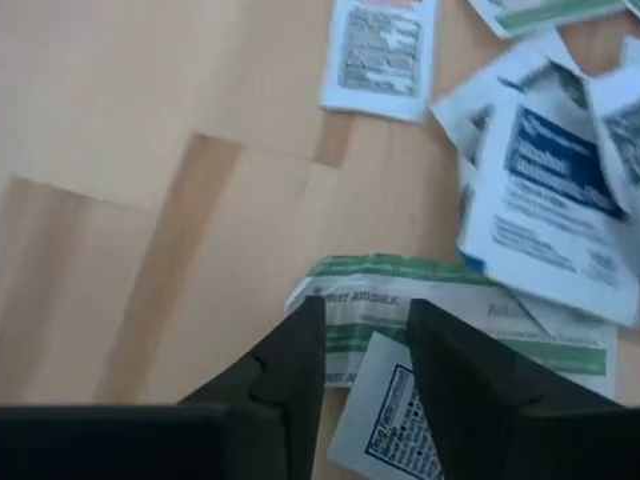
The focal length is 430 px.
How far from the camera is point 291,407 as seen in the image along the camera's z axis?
0.061m

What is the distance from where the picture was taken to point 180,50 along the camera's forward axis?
4.14 inches

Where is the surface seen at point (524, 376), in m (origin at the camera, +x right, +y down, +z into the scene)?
(0.031, 0.021, 0.065)

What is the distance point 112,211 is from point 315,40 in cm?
6.3

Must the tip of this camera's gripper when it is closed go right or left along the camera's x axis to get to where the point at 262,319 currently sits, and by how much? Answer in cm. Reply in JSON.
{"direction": "left", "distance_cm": 2.5}

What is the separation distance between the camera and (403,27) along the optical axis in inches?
4.33

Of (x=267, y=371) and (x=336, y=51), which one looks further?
(x=336, y=51)

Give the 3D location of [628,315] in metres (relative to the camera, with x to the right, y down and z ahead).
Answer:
(0.066, 0.016, 0.090)

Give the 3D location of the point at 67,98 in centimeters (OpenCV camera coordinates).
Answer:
(-5.9, -3.3, 10.1)

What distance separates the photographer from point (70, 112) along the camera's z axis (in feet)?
0.327

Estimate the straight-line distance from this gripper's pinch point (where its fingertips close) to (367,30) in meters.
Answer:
0.072

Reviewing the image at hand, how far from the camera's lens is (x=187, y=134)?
0.322 feet

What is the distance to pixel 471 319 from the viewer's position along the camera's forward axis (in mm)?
93

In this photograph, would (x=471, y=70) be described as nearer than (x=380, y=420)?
No

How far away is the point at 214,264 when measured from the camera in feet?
0.299

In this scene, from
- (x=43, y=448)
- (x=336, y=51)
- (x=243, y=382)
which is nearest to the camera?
(x=43, y=448)

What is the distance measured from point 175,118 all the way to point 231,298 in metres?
0.044

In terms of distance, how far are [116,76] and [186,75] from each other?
16 millimetres

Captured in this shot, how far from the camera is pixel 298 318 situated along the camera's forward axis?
9.2 centimetres

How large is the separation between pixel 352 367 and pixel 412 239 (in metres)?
0.029

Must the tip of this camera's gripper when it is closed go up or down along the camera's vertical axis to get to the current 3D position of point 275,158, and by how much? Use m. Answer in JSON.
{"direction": "up", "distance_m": 0.037}

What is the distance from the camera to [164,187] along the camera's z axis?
0.095 meters

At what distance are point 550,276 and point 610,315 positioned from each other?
0.050ft

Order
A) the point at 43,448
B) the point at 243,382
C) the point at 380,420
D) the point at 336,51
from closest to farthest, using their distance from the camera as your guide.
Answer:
the point at 43,448
the point at 243,382
the point at 380,420
the point at 336,51

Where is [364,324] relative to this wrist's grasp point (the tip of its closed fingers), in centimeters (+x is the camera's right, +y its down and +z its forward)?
(-0.3, -0.1, -1.8)

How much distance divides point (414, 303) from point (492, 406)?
37 millimetres
